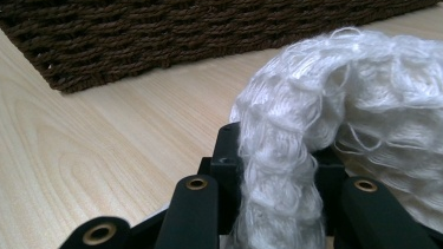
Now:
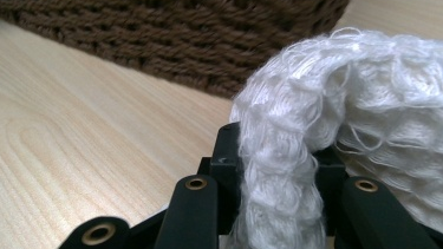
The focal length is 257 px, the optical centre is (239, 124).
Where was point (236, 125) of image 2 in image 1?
on the gripper
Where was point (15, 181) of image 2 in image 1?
[66, 213]
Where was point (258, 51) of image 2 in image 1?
hidden
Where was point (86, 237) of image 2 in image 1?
on the gripper
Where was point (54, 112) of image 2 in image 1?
[101, 148]
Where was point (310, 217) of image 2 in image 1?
moved
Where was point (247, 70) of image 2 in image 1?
hidden
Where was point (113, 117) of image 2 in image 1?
[155, 154]
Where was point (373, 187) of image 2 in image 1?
on the gripper
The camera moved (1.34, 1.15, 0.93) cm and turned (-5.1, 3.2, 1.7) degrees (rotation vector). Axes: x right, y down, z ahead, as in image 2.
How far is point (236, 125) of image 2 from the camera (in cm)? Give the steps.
Match in image 1: it moves with the camera, so can't triangulate
Depth by eye ≈ 9.8 cm
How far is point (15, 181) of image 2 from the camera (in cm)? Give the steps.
Match in image 1: (66, 213)
Lens distortion: small
Without the rotation = (66, 213) rotated by (5.1, -3.2, -1.7) degrees = (52, 196)
Parallax in x = 52 − 15 = 37 px
Pixels from centre = 52 − 239 = -187 px
Depth = (focal length × move right − pixels from centre × move ahead) ÷ parallax = (257 × 1.34 − (-187) × 0.93) ÷ 37 = (344.38 − (-173.91)) ÷ 37 = 518.29 ÷ 37 = 14.0 cm
